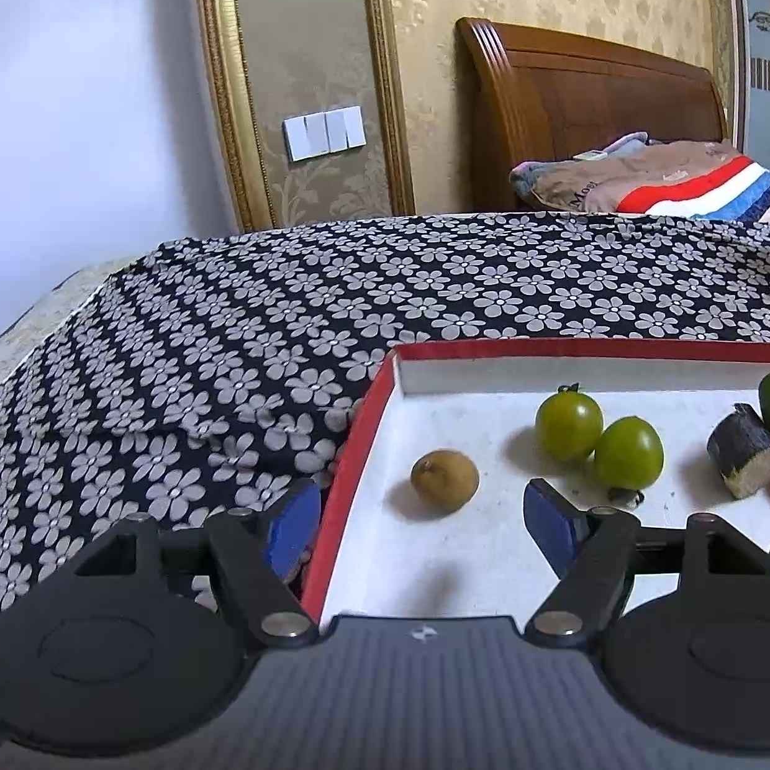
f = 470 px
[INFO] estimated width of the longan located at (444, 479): 3 centimetres
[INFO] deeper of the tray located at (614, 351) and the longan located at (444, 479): The tray
